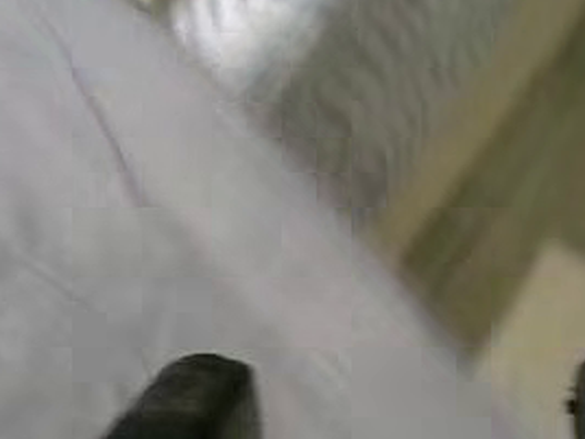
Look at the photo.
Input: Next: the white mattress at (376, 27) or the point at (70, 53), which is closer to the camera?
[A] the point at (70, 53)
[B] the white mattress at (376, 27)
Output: [A]
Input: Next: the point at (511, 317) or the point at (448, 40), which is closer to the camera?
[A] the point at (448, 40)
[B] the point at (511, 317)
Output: [A]
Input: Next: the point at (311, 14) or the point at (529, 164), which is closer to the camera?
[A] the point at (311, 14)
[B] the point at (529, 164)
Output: [A]
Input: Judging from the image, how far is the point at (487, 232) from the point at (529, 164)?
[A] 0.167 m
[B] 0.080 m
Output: [B]
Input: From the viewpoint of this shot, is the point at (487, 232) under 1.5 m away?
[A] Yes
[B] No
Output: [A]
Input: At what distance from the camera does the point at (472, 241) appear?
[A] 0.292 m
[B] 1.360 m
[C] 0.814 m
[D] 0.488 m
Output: [C]
